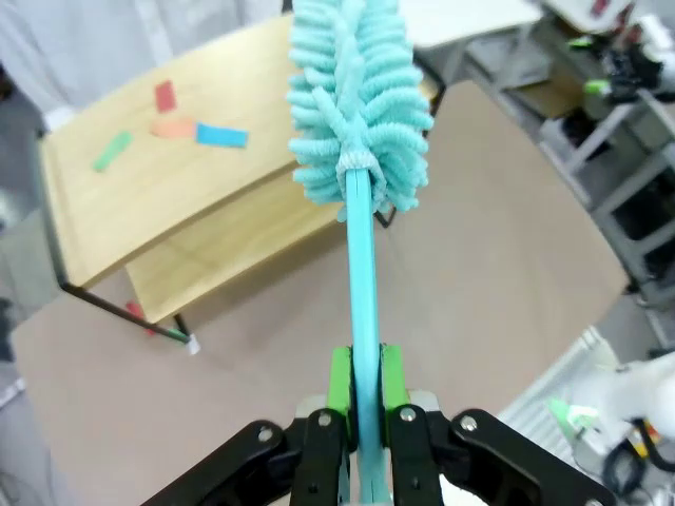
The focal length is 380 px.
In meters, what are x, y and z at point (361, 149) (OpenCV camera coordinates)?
(0.007, -0.042, 0.143)

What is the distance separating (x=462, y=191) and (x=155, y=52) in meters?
0.61

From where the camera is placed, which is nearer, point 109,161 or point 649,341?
point 109,161

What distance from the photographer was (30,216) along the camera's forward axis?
5.351 ft

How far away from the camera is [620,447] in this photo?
67.2 centimetres

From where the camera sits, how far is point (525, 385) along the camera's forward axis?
0.60m

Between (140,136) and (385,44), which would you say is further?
(140,136)

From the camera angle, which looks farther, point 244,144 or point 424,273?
point 424,273

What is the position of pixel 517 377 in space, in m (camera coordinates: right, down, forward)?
(0.310, 0.209, 0.607)

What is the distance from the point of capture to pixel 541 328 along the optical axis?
63.9 centimetres

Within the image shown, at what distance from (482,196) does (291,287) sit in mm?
410

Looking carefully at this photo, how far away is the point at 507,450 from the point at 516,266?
65.9cm

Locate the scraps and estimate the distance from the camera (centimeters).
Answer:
(191,129), 32.9 centimeters

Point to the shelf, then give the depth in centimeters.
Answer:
(116,216), 29.7 centimeters

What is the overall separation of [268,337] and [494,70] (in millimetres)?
1976

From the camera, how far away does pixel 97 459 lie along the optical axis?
0.52m

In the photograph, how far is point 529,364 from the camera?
0.62 metres

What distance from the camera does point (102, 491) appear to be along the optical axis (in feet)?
1.63

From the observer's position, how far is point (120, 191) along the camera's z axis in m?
0.30

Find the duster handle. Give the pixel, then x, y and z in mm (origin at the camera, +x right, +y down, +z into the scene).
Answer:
(364,295), at (8, 13, 137)
